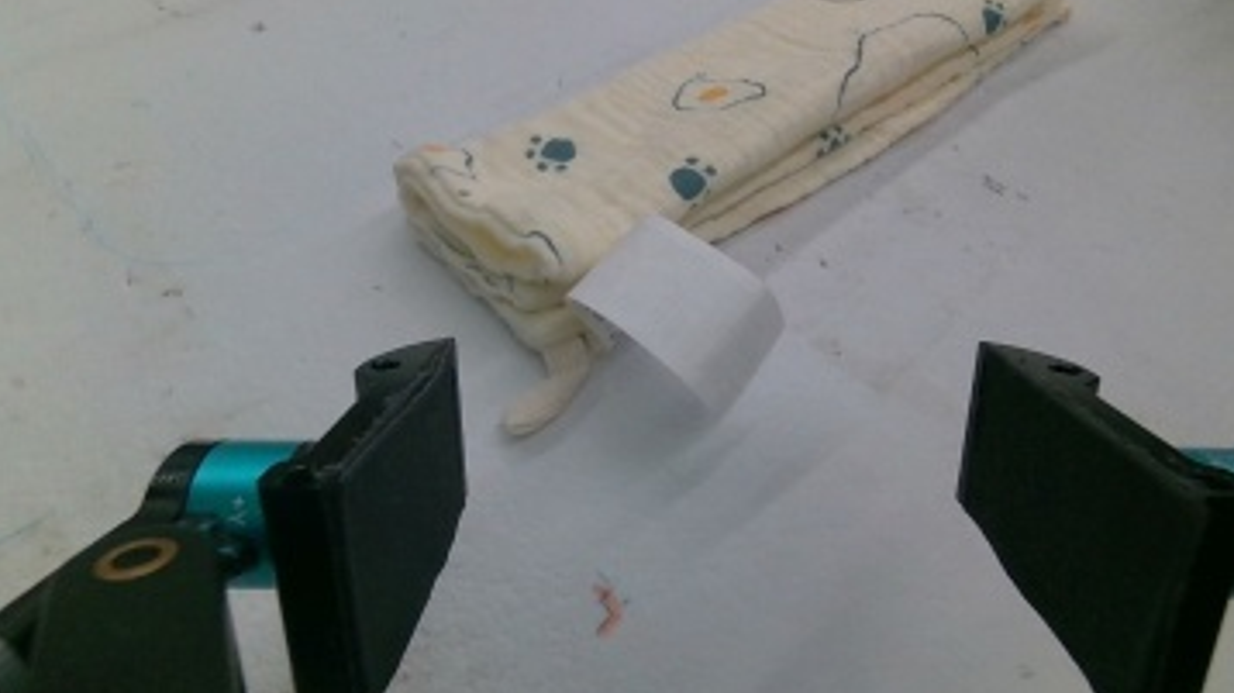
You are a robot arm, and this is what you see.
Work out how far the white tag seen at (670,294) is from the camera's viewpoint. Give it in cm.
Roughly 16.8 centimeters.

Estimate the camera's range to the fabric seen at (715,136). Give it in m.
Roughly 0.216 meters.

